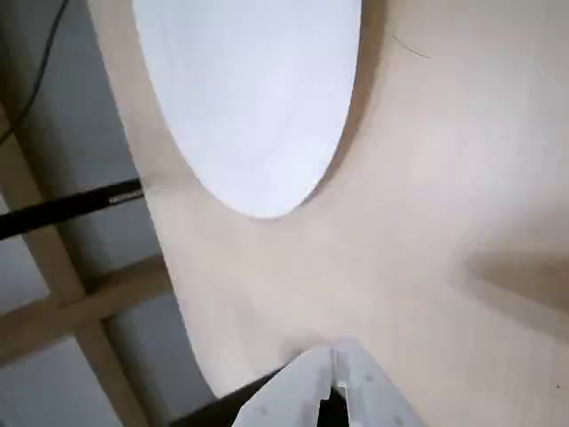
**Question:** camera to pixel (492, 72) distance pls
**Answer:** 9.0 cm.

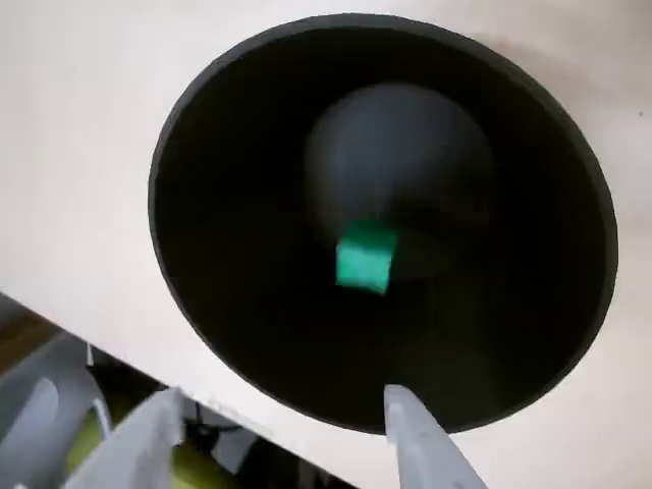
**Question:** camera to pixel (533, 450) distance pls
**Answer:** 26.4 cm.

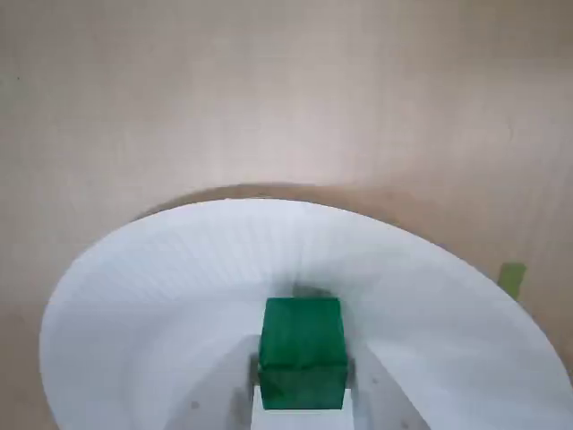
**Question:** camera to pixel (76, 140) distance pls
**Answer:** 8.9 cm.

